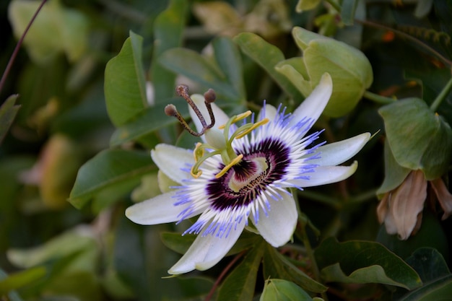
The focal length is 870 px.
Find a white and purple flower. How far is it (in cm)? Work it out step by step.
Pixel: (245, 175)
Edge pixels: (138, 223), (368, 134)
Size in the image = √((368 - 138)² + (223 - 134)²) = 247 px
True size ≈ 8.6 cm
Distance = focal length × true size / size in the image = 870 × 8.6 / 247 = 30.3 cm
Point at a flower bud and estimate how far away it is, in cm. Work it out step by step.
Pixel: (332, 63)
Edge pixels: (292, 35), (363, 92)
Size in the image = √((363 - 292)² + (92 - 35)²) = 91 px
True size ≈ 3.2 cm
Distance = focal length × true size / size in the image = 870 × 3.2 / 91 = 30.6 cm
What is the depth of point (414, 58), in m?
0.34
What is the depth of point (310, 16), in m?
0.39
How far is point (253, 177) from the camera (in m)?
0.31
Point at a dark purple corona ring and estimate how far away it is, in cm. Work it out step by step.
Pixel: (249, 175)
Edge pixels: (210, 205), (287, 146)
Size in the image = √((287 - 210)² + (205 - 146)²) = 97 px
True size ≈ 3.5 cm
Distance = focal length × true size / size in the image = 870 × 3.5 / 97 = 31.4 cm
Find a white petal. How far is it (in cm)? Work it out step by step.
Pixel: (206, 252)
Edge pixels: (169, 273), (244, 226)
Size in the image = √((244 - 169)² + (273 - 226)²) = 89 px
True size ≈ 2.9 cm
Distance = focal length × true size / size in the image = 870 × 2.9 / 89 = 28.3 cm
